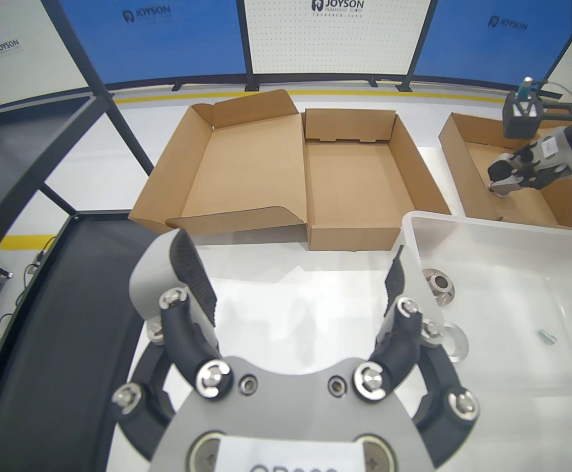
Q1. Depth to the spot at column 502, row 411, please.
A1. About 225 mm.

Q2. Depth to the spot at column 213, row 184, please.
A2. About 391 mm.

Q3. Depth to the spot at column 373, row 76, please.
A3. About 1662 mm.

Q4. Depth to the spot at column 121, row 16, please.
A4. About 1374 mm.

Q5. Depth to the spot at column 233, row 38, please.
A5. About 1544 mm.

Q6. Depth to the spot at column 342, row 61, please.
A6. About 1604 mm.

